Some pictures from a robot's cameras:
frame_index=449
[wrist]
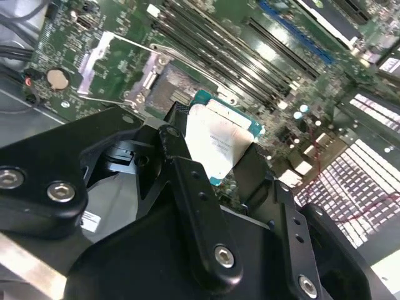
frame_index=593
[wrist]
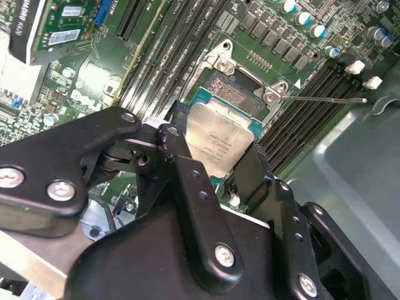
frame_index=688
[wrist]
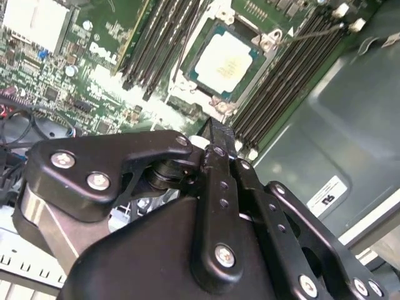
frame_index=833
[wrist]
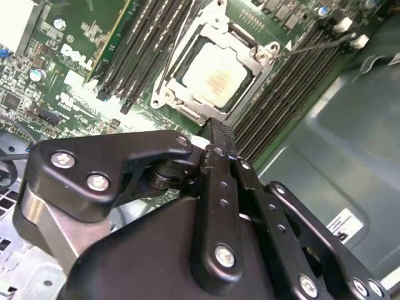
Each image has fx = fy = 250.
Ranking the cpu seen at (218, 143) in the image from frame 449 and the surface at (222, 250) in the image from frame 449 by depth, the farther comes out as the cpu seen at (218, 143) in the image from frame 449.
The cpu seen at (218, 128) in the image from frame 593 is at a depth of 14.6 cm.
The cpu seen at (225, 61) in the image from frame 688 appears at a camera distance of 23.0 cm.
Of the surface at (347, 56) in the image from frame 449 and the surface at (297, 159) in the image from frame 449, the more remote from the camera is the surface at (297, 159) in the image from frame 449.
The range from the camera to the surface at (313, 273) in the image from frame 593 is 7.4 cm.
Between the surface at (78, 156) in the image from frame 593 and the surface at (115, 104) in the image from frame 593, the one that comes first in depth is the surface at (78, 156) in the image from frame 593.
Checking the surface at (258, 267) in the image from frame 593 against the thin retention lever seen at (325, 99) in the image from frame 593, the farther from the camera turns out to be the thin retention lever seen at (325, 99) in the image from frame 593.
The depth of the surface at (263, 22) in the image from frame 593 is 17.7 cm.
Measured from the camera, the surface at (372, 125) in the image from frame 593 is 18.9 cm away.
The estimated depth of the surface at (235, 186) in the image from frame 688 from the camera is 10.0 cm.
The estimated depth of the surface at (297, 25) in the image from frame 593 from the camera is 17.7 cm.
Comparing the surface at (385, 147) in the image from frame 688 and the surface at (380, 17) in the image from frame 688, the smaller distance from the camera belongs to the surface at (385, 147) in the image from frame 688.
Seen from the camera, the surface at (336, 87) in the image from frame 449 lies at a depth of 25.6 cm.
